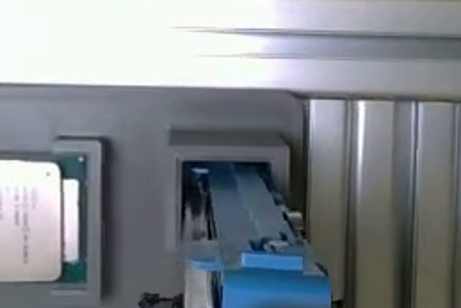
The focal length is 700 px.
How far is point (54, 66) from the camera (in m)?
0.26
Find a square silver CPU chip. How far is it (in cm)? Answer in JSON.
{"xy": [8, 200], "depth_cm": 23.9}
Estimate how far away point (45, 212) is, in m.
0.24
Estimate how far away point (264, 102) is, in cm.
25.3
